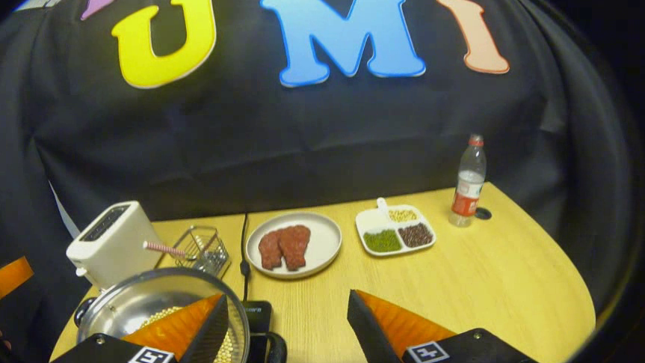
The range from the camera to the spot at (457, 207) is 46.8 cm.
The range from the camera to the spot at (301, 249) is 46.8 cm.
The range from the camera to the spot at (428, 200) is 59.9 cm.
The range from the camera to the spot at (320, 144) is 55.4 cm.
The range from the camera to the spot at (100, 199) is 58.2 cm.
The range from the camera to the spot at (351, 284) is 38.5 cm.
